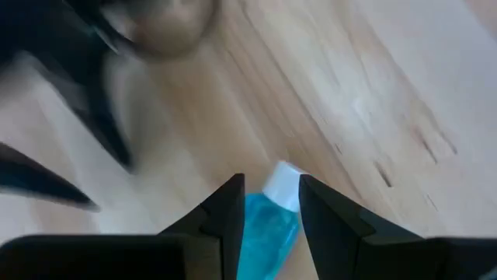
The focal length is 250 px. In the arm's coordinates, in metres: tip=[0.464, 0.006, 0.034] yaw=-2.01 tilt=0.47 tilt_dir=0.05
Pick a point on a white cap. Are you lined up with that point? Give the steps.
White cap: at (280, 190)
Where the gripper would land: (280, 177)
Error right in the picture: about 0.000 m
Error up in the picture: about -0.007 m
Picture right, in the arm's axes = (cos(yaw), sin(yaw)) = (cos(-2.01), sin(-2.01)) = (-0.425, -0.905)
Picture up, in the arm's axes = (-sin(yaw), cos(yaw)) = (0.905, -0.425)
Move = error right * picture right + error up * picture up = 0.000 * (-0.425, -0.905) + (-0.007) * (0.905, -0.425) = (-0.006, 0.003) m
New position = tip + move = (0.464, 0.006) + (-0.006, 0.003) = (0.458, 0.009) m
Distance to move = sqrt((-0.006)^2 + 0.003^2) = 0.007 m
Lined up (within 0.02 m)? 0.007 < 0.02, so yes
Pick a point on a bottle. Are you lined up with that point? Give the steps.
Bottle: at (273, 205)
Where the gripper would land: (280, 177)
Error right in the picture: about -0.004 m
Error up in the picture: about -0.015 m
Picture right, in the arm's axes = (cos(yaw), sin(yaw)) = (cos(-2.01), sin(-2.01)) = (-0.425, -0.905)
Picture up, in the arm's axes = (-sin(yaw), cos(yaw)) = (0.905, -0.425)
Move = error right * picture right + error up * picture up = -0.004 * (-0.425, -0.905) + (-0.015) * (0.905, -0.425) = (-0.012, 0.010) m
New position = tip + move = (0.464, 0.006) + (-0.012, 0.010) = (0.452, 0.016) m
Distance to move = sqrt((-0.012)^2 + 0.010^2) = 0.016 m
Lined up (within 0.02 m)? 0.016 < 0.02, so yes
